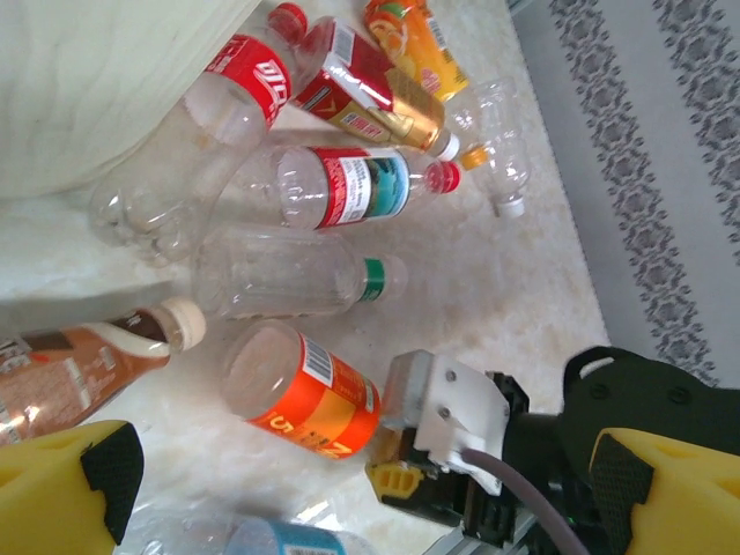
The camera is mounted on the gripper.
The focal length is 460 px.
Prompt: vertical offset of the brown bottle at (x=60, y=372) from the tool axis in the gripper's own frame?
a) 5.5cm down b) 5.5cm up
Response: a

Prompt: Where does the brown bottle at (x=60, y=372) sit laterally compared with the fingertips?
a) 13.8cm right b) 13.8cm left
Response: b

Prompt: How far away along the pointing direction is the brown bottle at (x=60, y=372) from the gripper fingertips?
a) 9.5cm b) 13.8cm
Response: a

